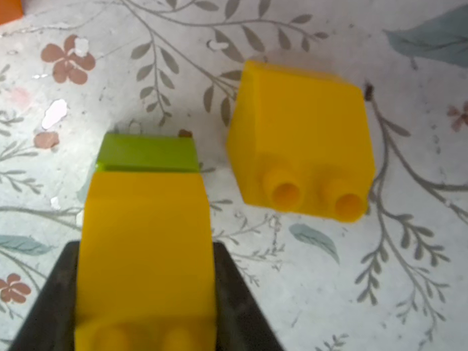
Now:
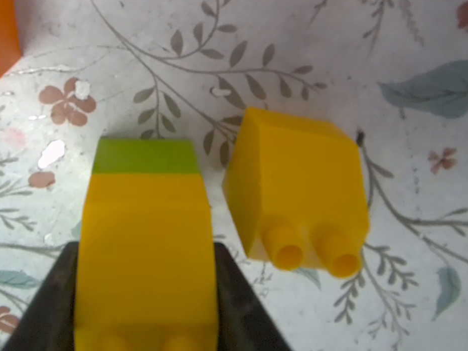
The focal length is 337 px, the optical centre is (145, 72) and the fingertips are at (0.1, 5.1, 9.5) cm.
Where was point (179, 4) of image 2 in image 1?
out of view
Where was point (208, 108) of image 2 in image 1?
[206, 62]
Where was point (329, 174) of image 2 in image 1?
[330, 118]
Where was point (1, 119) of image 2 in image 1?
[7, 79]
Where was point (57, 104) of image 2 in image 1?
[58, 62]
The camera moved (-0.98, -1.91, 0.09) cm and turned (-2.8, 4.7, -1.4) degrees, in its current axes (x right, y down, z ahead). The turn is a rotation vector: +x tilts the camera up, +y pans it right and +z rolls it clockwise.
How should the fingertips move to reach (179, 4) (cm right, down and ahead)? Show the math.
Same point in image 1: out of view, so can't triangulate
Estimated depth ≈ 10.1 cm
Right of the camera = (x - centre x) * depth / focal length = (179 - 145) * 10.1 / 337 = 1.0 cm
Down from the camera = (y - centre y) * depth / focal length = (4 - 72) * 10.1 / 337 = -2.0 cm
From the fingertips = (right, down, depth) - fingertips = (1.0, -2.0, 10.1) - (0.1, 5.1, 9.5) = (0.9, -7.1, 0.6) cm
Between the fingers? no
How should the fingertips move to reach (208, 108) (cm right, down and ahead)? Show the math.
Same point in image 1: (206, 62)
Lens distortion: small
Corrected for the turn = (206, 62) rotated by (2.8, -4.7, 1.4) degrees = (178, 47)
Shift in y = 47 - 108 = -61 px
Pixels from centre = 47 - 72 = -25 px
Depth = (focal length * move down - pixels from centre * move ahead) / shift = (337 * (-1.91) - (-25) * 0.09) / (-61) = (-643.67 - (-2.25)) / (-61) = -641.42 / (-61) = 10.5 cm
Right of the camera = (x - centre x) * depth / focal length = (208 - 145) * 10.5 / 337 = 2.0 cm
Down from the camera = (y - centre y) * depth / focal length = (108 - 72) * 10.5 / 337 = 1.1 cm
From the fingertips = (right, down, depth) - fingertips = (2.0, 1.1, 10.5) - (0.1, 5.1, 9.5) = (1.9, -4.0, 1.0) cm
Between the fingers? no
